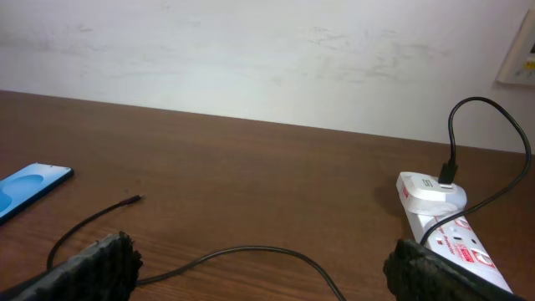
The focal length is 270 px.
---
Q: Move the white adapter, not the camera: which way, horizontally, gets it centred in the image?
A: Left
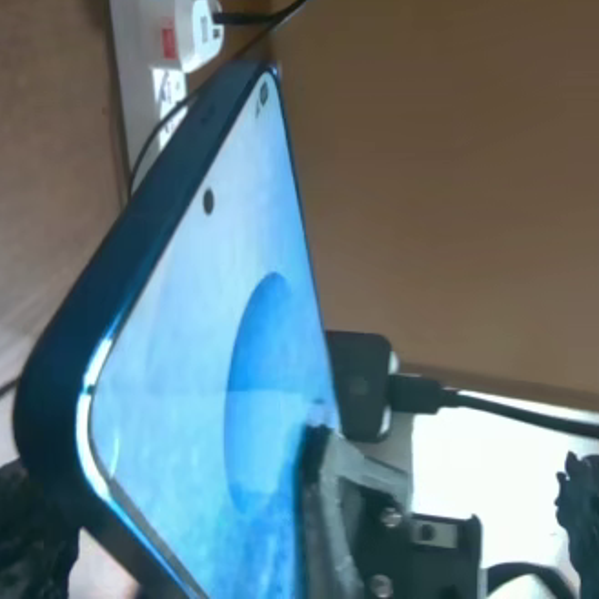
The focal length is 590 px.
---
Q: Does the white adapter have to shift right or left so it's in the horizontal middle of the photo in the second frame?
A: Right
